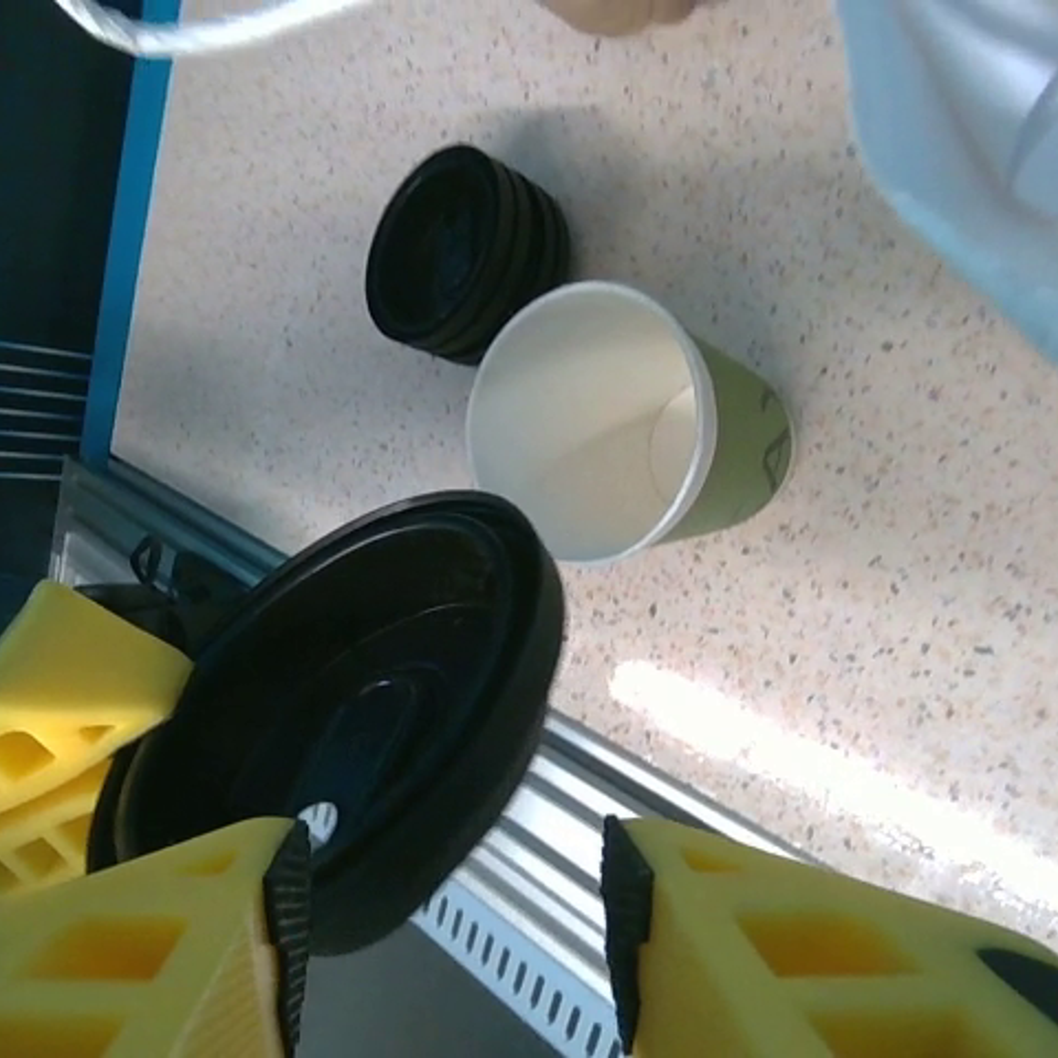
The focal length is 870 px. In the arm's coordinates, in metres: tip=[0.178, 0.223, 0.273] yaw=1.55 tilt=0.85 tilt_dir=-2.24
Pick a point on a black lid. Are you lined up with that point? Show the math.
Black lid: at (373, 688)
Spot straight below the gripper: (985, 645)
Offset right in the image ≈ -0.053 m
Offset up in the image ≈ 0.009 m (measured parallel to the ground, though from here the point appears below the landing spot)
Image right, in the arm's axes = (cos(yaw), sin(yaw)) = (cos(1.55), sin(1.55)) = (0.021, 1.000)
Image up, in the arm's axes = (-sin(yaw), cos(yaw)) = (-1.000, 0.021)
Move = offset right × image right + offset up × image up = -0.053 × (0.021, 1.000) + 0.009 × (-1.000, 0.021) = (-0.010, -0.053) m
New position = tip + move = (0.178, 0.223) + (-0.010, -0.053) = (0.168, 0.170) m
Distance to move = √((-0.010)² + (-0.053)²) = 0.054 m
Lined up (within 0.02 m)? 0.054 ≥ 0.02, so no
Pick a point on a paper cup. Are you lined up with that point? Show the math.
Paper cup: at (631, 439)
Spot straight below the gripper: (985, 645)
Offset right in the image ≈ -0.124 m
Offset up in the image ≈ 0.079 m
Image right, in the arm's axes = (cos(yaw), sin(yaw)) = (cos(1.55), sin(1.55)) = (0.021, 1.000)
Image up, in the arm's axes = (-sin(yaw), cos(yaw)) = (-1.000, 0.021)
Move = offset right × image right + offset up × image up = -0.124 × (0.021, 1.000) + 0.079 × (-1.000, 0.021) = (-0.082, -0.122) m
New position = tip + move = (0.178, 0.223) + (-0.082, -0.122) = (0.096, 0.101) m
Distance to move = √((-0.082)² + (-0.122)²) = 0.147 m
Lined up (within 0.02 m)? 0.147 ≥ 0.02, so no
